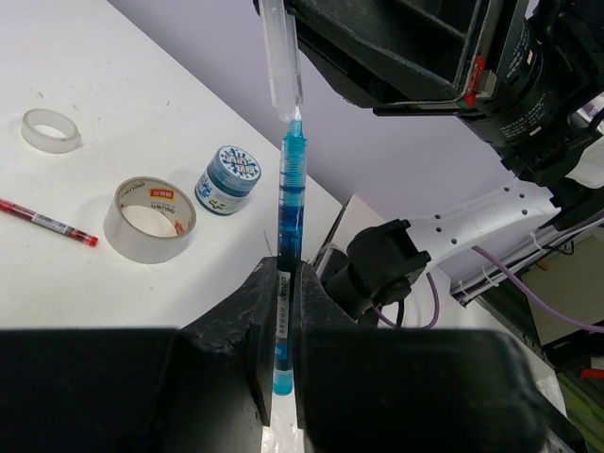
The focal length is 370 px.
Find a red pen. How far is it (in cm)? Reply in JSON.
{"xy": [7, 207], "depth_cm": 33.4}
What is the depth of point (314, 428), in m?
0.030
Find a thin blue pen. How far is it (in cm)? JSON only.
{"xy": [293, 183], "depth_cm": 12.6}
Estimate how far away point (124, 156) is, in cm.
46.2
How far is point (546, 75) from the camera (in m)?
0.214
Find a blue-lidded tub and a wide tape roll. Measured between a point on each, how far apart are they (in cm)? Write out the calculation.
Blue-lidded tub: pixel (233, 172), depth ≈ 45.7 cm
Wide tape roll: pixel (156, 193), depth ≈ 42.1 cm
Gap across the image ≈ 8.7 cm
Depth gap = 45.7 − 42.1 = 3.6 cm
Total distance = √(gap across the image² + depth gap²) = √(8.7² + 3.6²) = 9.4 cm
